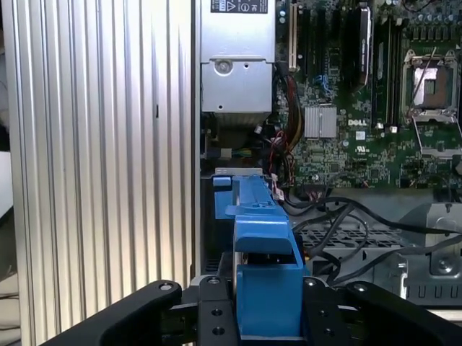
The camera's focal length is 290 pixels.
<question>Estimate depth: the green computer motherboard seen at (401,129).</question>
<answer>39.5 cm</answer>
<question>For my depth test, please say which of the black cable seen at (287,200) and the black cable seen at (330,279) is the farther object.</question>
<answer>The black cable seen at (287,200)</answer>
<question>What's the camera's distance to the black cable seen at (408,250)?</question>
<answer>29.0 cm</answer>
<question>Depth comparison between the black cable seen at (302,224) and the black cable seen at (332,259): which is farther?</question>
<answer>The black cable seen at (302,224)</answer>
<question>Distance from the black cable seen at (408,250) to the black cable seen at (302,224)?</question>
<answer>13.6 cm</answer>
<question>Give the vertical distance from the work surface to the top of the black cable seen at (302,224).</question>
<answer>3.8 cm</answer>
